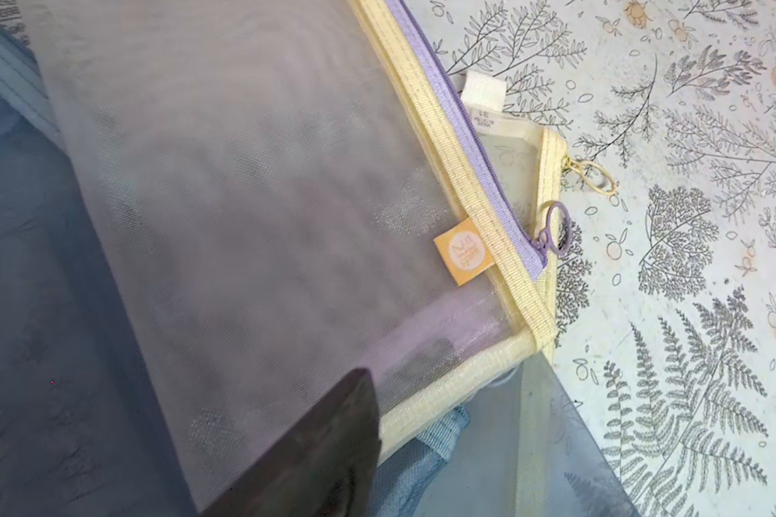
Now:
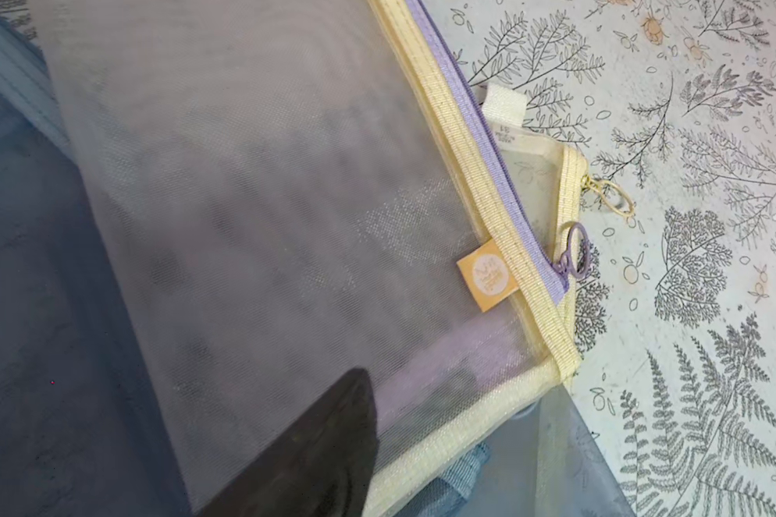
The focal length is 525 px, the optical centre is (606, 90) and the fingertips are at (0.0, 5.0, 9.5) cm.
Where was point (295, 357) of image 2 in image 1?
[279, 329]
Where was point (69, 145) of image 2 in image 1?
[62, 140]
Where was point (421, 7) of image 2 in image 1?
[399, 0]
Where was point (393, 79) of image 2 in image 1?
[370, 69]
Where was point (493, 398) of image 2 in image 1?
[470, 365]
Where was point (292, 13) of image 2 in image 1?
[272, 11]
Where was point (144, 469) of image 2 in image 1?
[140, 434]
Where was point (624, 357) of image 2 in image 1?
[608, 329]
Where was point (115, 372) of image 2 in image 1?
[112, 349]
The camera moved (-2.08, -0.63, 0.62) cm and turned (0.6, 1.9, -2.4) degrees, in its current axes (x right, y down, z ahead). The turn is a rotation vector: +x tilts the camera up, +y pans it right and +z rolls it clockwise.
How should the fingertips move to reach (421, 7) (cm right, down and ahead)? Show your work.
Same point in image 1: (399, 0)
Lens distortion: small
Without the rotation = (399, 0) rotated by (-0.6, -1.9, 2.4) degrees = (383, -5)
Disparity in x = 383 - 421 = -38 px
Pixels from centre = 383 - 606 = -223 px
Depth = (focal length * move right - pixels from centre * move ahead) / disparity = (525 * (-2.08) - (-223) * 0.62) / (-38) = (-1092 - (-138.26)) / (-38) = -953.74 / (-38) = 25.1 cm
Right of the camera ~ -8.8 cm
Down from the camera ~ -3.7 cm
Offset = (right, down, depth) - fingertips = (-8.8, -3.7, 25.1) - (0.0, 5.0, 9.5) = (-8.8, -8.7, 15.6) cm
If I closed now, would that point be between the fingertips? no
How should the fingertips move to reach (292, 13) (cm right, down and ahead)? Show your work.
Same point in image 1: (272, 11)
Lens distortion: small
Without the rotation = (272, 11) rotated by (-0.6, -1.9, 2.4) degrees = (251, 0)
Disparity in x = 251 - 292 = -41 px
Pixels from centre = 251 - 606 = -355 px
Depth = (focal length * move right - pixels from centre * move ahead) / disparity = (525 * (-2.08) - (-355) * 0.62) / (-41) = (-1092 - (-220.1)) / (-41) = -871.9 / (-41) = 21.3 cm
Right of the camera ~ -12.8 cm
Down from the camera ~ -2.9 cm
Offset = (right, down, depth) - fingertips = (-12.8, -2.9, 21.3) - (0.0, 5.0, 9.5) = (-12.8, -7.9, 11.8) cm
If I closed now, would that point be between the fingertips? no
